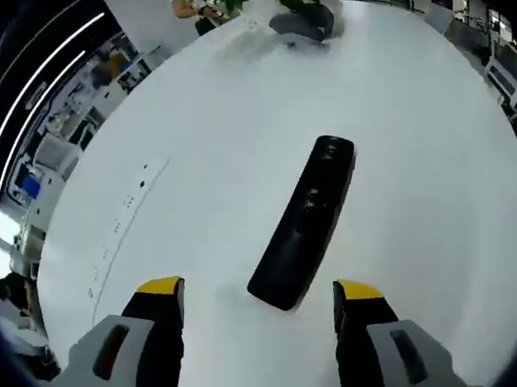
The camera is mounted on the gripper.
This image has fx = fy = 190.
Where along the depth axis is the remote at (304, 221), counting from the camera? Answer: approximately 14.4cm
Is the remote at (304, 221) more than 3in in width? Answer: no
